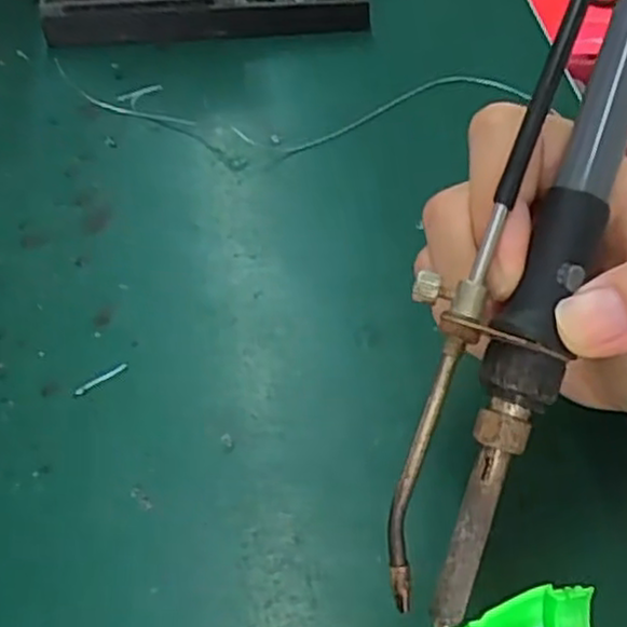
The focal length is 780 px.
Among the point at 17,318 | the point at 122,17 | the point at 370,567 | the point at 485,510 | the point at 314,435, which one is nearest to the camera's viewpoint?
the point at 485,510

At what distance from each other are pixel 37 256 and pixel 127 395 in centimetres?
7.9

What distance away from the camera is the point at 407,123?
36.8 centimetres

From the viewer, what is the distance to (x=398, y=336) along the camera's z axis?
0.30m

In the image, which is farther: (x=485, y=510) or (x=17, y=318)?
(x=17, y=318)

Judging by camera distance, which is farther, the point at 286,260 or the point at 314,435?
the point at 286,260

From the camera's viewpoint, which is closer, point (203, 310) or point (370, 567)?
point (370, 567)

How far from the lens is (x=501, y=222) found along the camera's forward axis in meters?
0.18

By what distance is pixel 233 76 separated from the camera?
1.289 feet

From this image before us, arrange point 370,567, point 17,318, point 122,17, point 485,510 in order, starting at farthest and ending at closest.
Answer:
point 122,17, point 17,318, point 370,567, point 485,510

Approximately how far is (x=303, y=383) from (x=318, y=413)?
0.01 m

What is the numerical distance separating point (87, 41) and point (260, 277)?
174mm

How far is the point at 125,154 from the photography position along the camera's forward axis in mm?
359

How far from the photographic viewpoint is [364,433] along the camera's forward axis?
0.27 m

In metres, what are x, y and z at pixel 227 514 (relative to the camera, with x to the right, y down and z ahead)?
(-0.027, 0.065, 0.255)

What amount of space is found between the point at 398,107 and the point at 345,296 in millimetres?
117

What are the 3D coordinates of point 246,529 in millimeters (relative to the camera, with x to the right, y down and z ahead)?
(-21, 69, 252)

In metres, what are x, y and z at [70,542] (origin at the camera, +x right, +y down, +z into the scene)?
(-0.075, 0.072, 0.253)

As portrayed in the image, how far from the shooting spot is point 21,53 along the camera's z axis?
0.40 meters

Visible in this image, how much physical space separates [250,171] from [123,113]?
7.0cm

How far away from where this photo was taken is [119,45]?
1.314 ft

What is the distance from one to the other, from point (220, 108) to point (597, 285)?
24.2 centimetres

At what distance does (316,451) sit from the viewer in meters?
0.27
